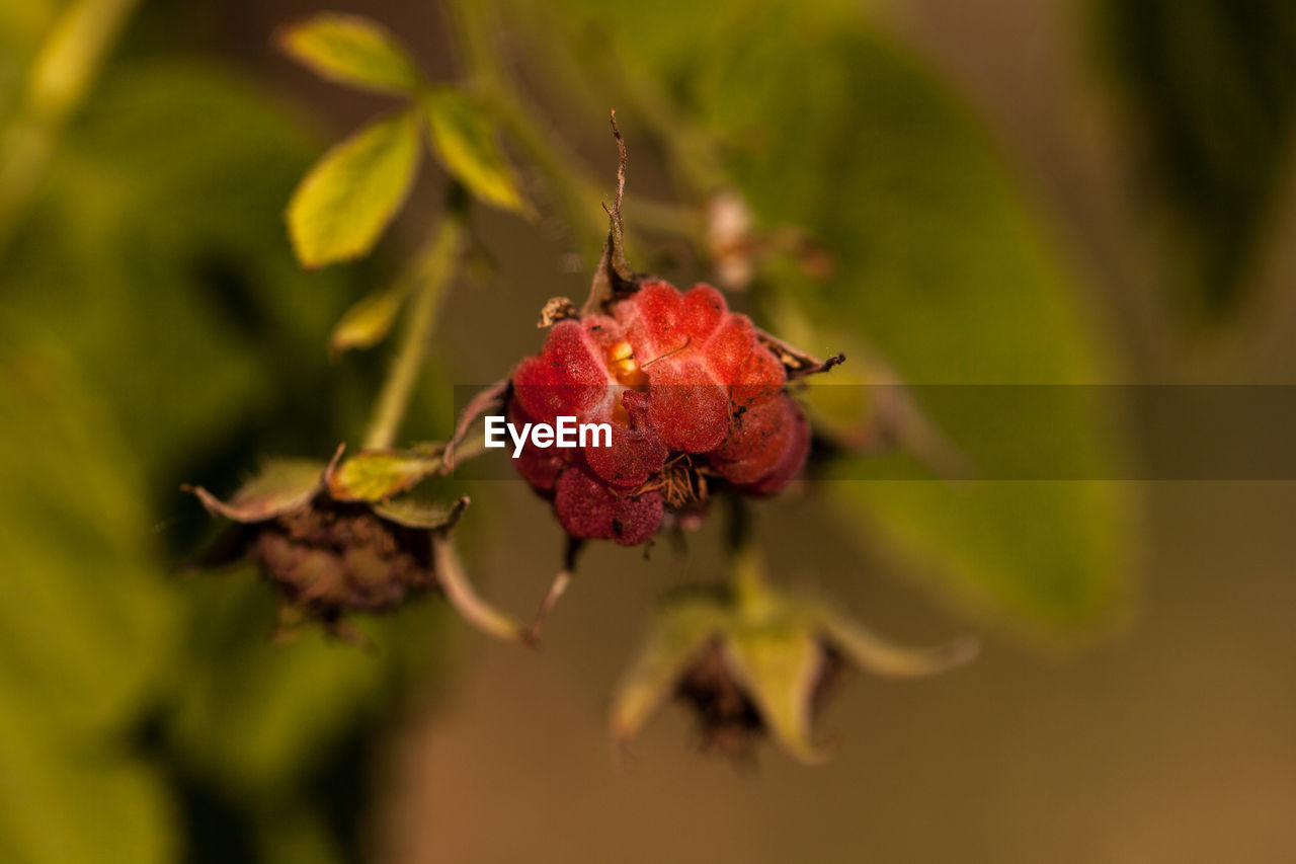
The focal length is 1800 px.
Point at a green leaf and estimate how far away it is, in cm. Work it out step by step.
Location: (921, 299)
Endpoints: (766, 8), (1092, 625)
Apparent span = sqrt((1092 - 766)^2 + (625 - 8)^2) = 698 px
True span ≈ 5.5 cm
Depth = focal length * true span / apparent span = 1800 * 5.5 / 698 = 14.2 cm
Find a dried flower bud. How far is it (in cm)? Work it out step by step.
Location: (758, 665)
Endpoints: (626, 676), (973, 647)
Apparent span = sqrt((973 - 626)^2 + (676 - 647)^2) = 348 px
True span ≈ 2.2 cm
Depth = focal length * true span / apparent span = 1800 * 2.2 / 348 = 11.4 cm
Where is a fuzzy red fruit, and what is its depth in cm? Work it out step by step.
Location: (657, 411)
Endpoints: (522, 451), (785, 383)
Apparent span = sqrt((785 - 522)^2 + (451 - 383)^2) = 272 px
True span ≈ 1.2 cm
Depth = focal length * true span / apparent span = 1800 * 1.2 / 272 = 7.9 cm
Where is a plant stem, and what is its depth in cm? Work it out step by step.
Location: (419, 326)
Endpoints: (378, 448), (458, 197)
Apparent span = sqrt((458 - 378)^2 + (448 - 197)^2) = 263 px
True span ≈ 1.5 cm
Depth = focal length * true span / apparent span = 1800 * 1.5 / 263 = 10.3 cm
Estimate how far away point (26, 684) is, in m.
0.12
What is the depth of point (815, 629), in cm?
11.6
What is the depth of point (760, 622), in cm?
11.5
